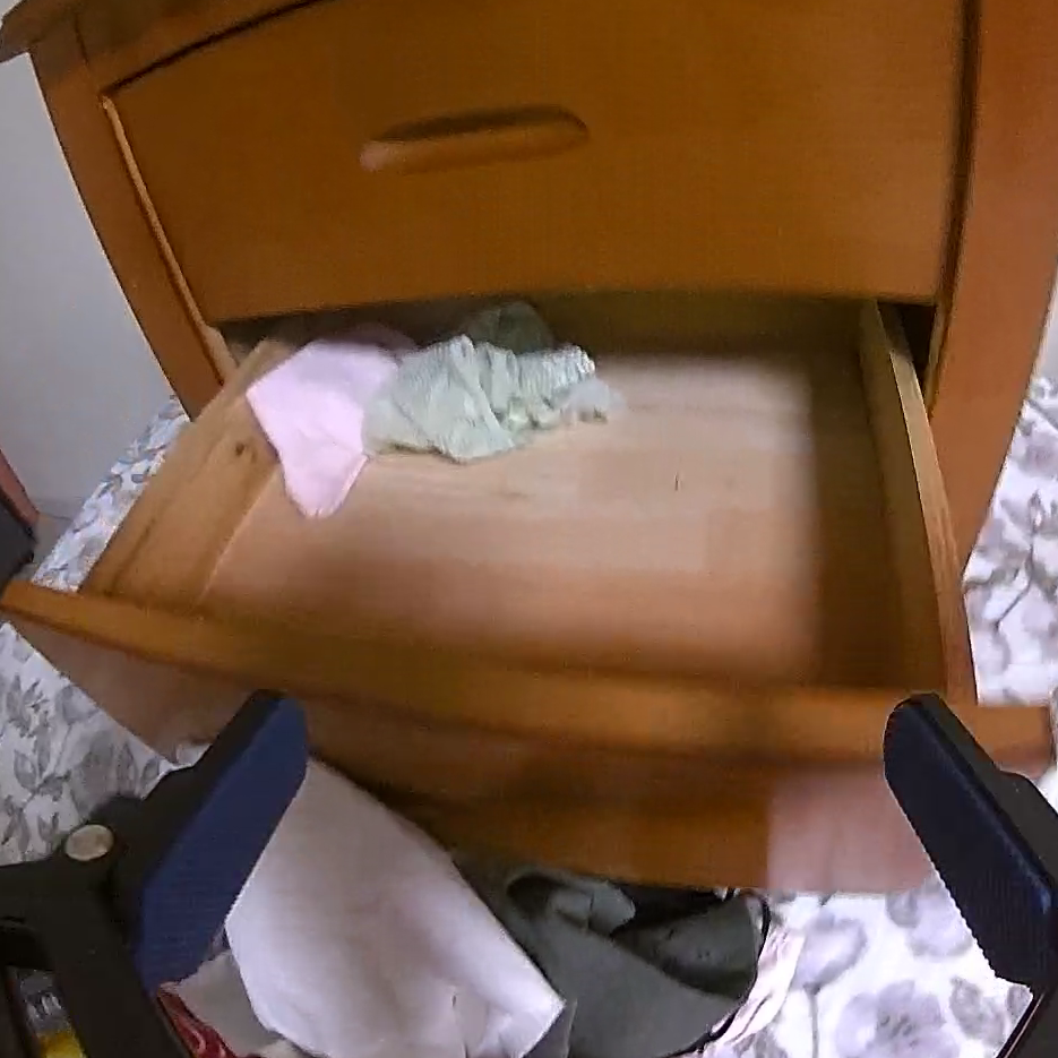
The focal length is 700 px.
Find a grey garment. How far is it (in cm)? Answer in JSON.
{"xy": [473, 395], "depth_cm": 36.1}
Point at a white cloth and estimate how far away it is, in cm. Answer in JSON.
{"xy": [379, 972], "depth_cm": 18.0}
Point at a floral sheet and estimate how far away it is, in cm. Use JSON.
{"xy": [875, 1018], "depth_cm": 27.5}
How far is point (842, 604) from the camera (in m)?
0.284
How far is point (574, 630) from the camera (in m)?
0.295
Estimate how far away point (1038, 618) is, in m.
0.429
